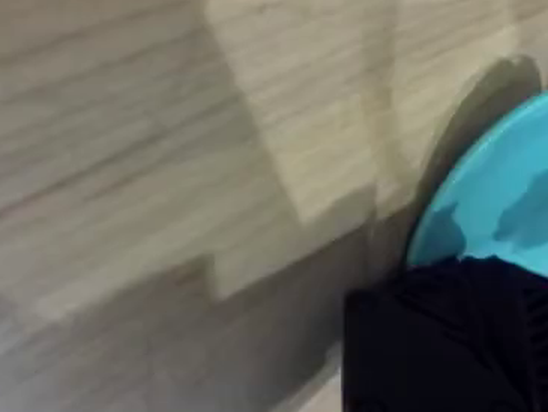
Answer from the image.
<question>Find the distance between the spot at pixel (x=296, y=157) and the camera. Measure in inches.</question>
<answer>Close to 4.9 inches.</answer>
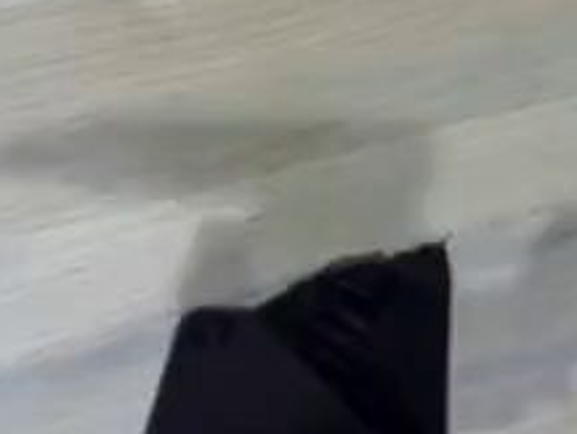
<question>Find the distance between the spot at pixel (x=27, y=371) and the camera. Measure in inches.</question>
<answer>Close to 16.6 inches.</answer>
